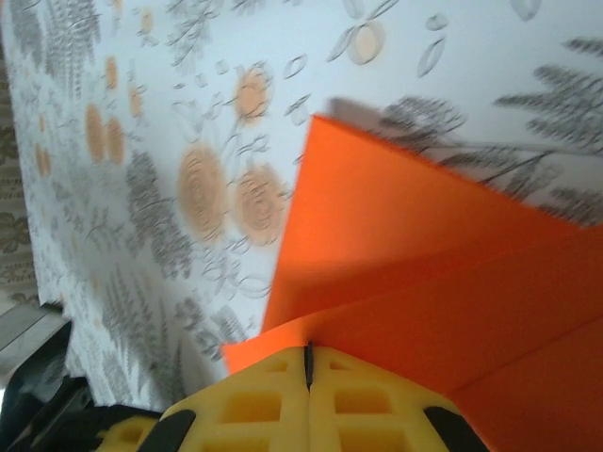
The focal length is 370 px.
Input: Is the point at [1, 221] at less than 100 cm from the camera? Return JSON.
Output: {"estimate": true}
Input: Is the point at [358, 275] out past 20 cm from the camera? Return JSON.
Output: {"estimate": false}
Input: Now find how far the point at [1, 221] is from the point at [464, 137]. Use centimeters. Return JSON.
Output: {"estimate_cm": 70.8}
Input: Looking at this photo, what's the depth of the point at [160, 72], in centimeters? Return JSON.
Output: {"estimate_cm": 17.1}
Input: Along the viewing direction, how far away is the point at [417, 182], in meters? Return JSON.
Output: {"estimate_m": 0.082}
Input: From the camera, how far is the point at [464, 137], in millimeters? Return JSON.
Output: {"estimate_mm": 77}
